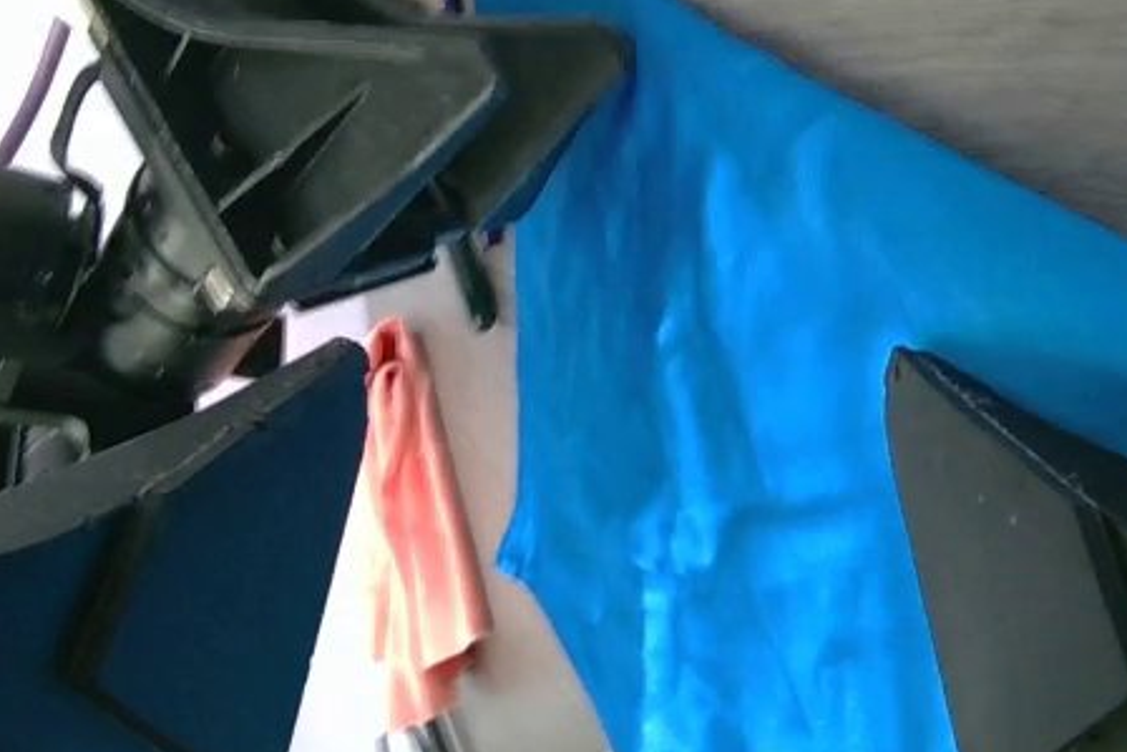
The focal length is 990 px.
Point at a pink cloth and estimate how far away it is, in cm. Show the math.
Pixel: (426, 609)
Opposite edges: (371, 334), (447, 711)
Size in the image = √((447 - 371)² + (711 - 334)²) = 385 px
Physical size ≈ 20.9 cm
Distance from the camera = focal length · physical size / size in the image = 990 · 20.9 / 385 = 53.7 cm
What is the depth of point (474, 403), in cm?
44.7
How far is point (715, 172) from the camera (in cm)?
19.7
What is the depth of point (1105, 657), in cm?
8.0
